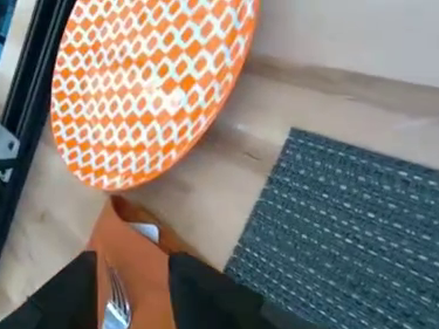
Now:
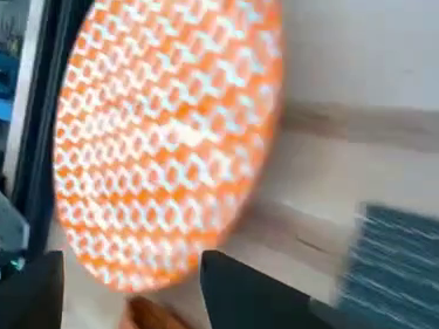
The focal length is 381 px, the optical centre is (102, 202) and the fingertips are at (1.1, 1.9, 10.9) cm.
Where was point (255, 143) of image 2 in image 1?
[225, 80]
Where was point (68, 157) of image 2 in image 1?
[66, 83]
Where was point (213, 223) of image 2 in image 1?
[185, 137]
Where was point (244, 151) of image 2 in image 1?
[216, 86]
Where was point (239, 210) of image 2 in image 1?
[206, 127]
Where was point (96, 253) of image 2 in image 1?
[84, 163]
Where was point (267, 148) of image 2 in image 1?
[233, 83]
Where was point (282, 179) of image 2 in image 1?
[239, 109]
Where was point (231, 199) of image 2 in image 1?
[201, 120]
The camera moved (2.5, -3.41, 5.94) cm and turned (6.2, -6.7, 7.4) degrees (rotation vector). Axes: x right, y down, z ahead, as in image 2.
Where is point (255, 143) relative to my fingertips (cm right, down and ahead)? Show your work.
Match in image 1: (225, 80)
Lens distortion: small
Corrected for the turn = (225, 80) rotated by (-6.2, 6.7, -7.4) degrees = (257, 102)
Shift in y = 102 - 143 = -41 px
Pixels from centre = 102 - 202 = -100 px
Depth = (focal length · move down - pixels from centre · move ahead) / shift = (381 · (-3.41) - (-100) · 5.94) / (-41) = (-1299.21 - (-594)) / (-41) = -705.21 / (-41) = 17.2 cm
Right of the camera = (x - centre x) · depth / focal length = (255 - 102) · 17.2 / 381 = 6.9 cm
Down from the camera = (y - centre y) · depth / focal length = (143 - 202) · 17.2 / 381 = -2.7 cm
Offset = (right, down, depth) - fingertips = (6.9, -2.7, 17.2) - (1.1, 1.9, 10.9) = (5.8, -4.6, 6.3) cm
Would closing now pinch that exact spot? no
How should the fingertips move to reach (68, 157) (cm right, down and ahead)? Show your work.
Match in image 1: (66, 83)
Lens distortion: small
Corrected for the turn = (66, 83) rotated by (-6.2, 6.7, -7.4) degrees = (99, 130)
Shift in x = 99 - 68 = 31 px
Pixels from centre = 99 - 102 = -3 px
Depth = (focal length · move right - pixels from centre · move ahead) / shift = (381 · 2.5 - (-3) · 5.94) / 31 = (952.5 - (-17.82)) / 31 = 970.32 / 31 = 31.3 cm
Right of the camera = (x - centre x) · depth / focal length = (68 - 102) · 31.3 / 381 = -2.8 cm
Down from the camera = (y - centre y) · depth / focal length = (157 - 202) · 31.3 / 381 = -3.7 cm
Offset = (right, down, depth) - fingertips = (-2.8, -3.7, 31.3) - (1.1, 1.9, 10.9) = (-3.9, -5.6, 20.4) cm
Would closing now pinch that exact spot? no
